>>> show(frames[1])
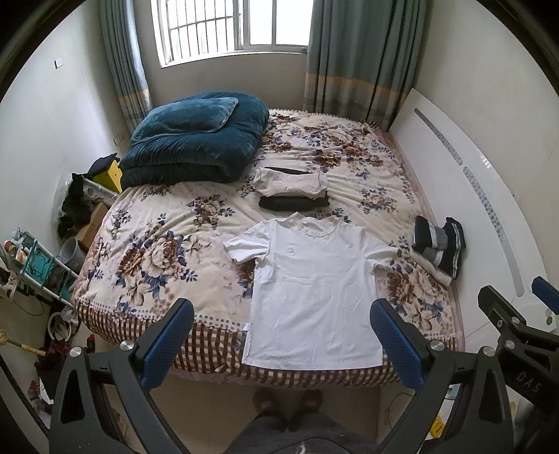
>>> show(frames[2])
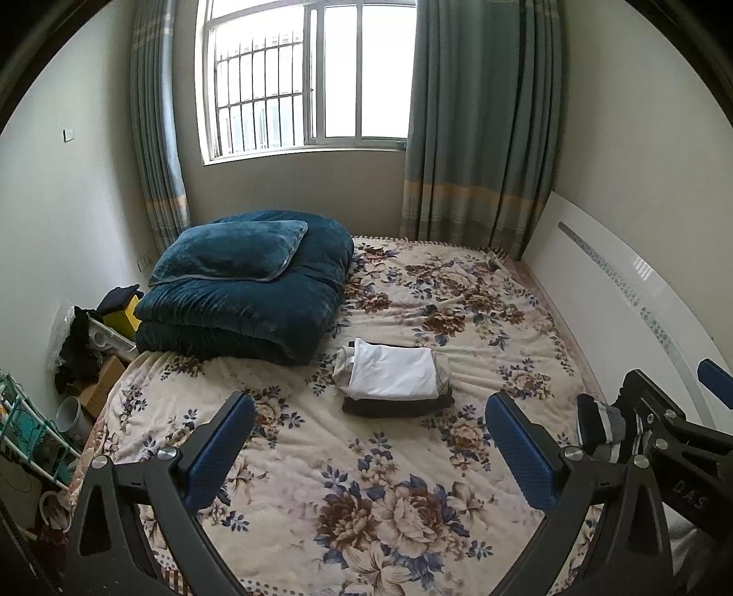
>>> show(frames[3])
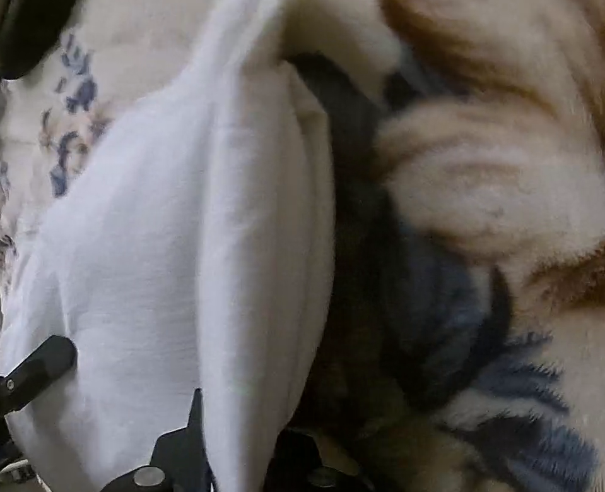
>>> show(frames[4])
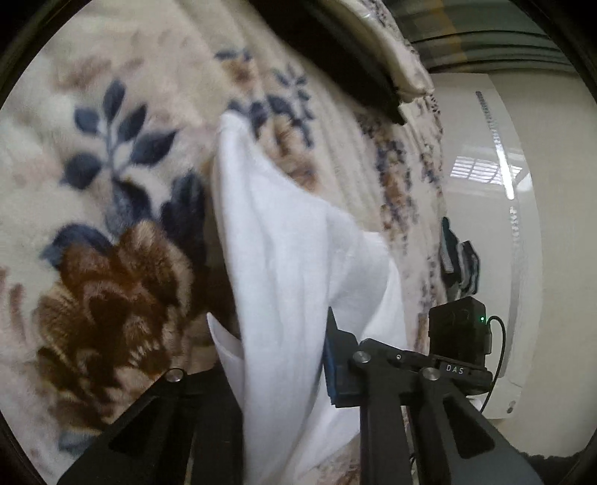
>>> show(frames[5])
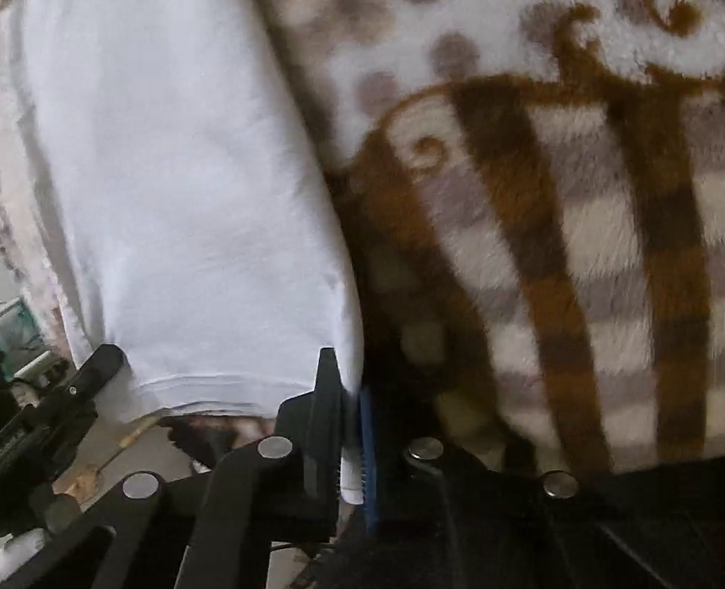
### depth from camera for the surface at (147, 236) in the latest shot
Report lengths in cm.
16.1 centimeters

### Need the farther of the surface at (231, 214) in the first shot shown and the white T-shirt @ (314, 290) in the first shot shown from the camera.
the surface at (231, 214) in the first shot shown

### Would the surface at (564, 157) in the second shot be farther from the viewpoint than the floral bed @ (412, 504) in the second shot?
yes

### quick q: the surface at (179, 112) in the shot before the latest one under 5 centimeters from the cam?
no

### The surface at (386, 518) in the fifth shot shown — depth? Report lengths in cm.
6.8 centimeters

